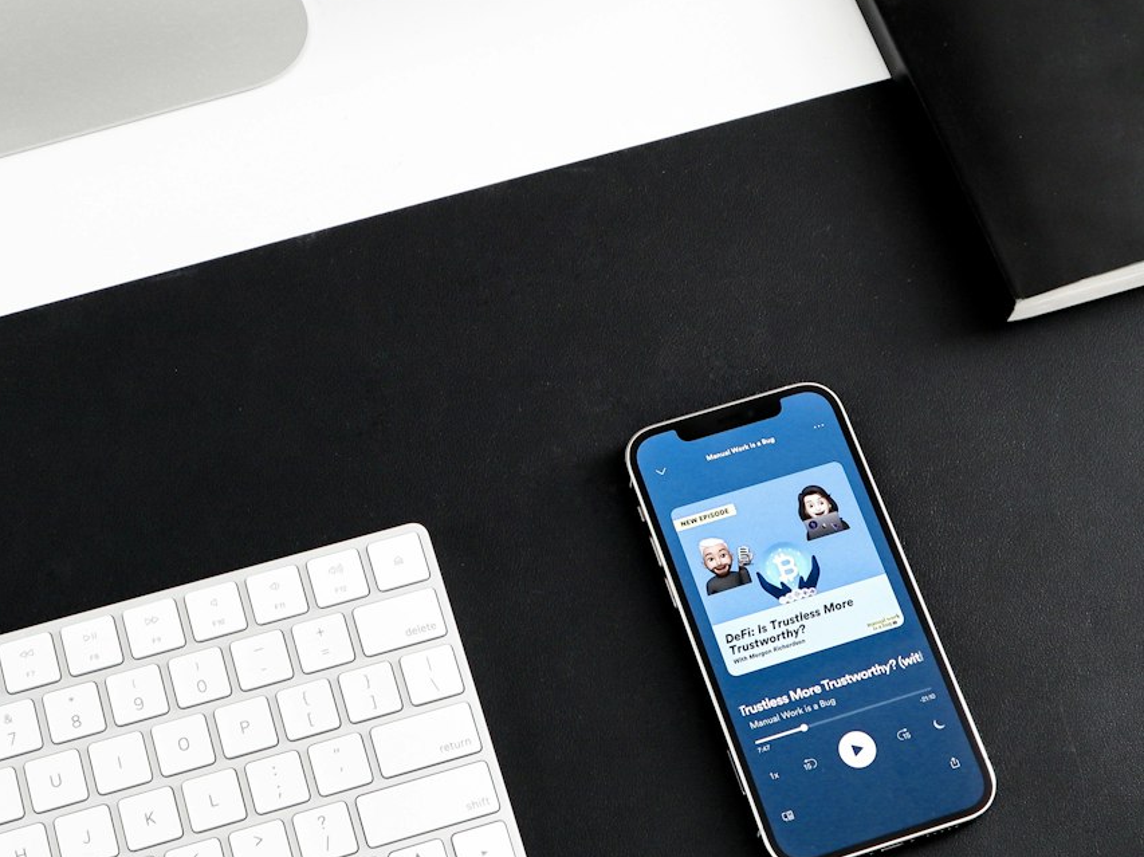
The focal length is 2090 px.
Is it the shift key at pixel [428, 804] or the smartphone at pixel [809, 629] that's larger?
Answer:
The smartphone.
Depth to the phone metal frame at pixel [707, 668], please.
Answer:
65.5 cm.
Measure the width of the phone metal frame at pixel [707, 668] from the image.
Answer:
7.3 cm.
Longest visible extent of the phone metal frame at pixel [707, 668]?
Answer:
14.8 cm.
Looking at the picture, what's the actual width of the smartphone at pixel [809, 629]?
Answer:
7.2 cm.
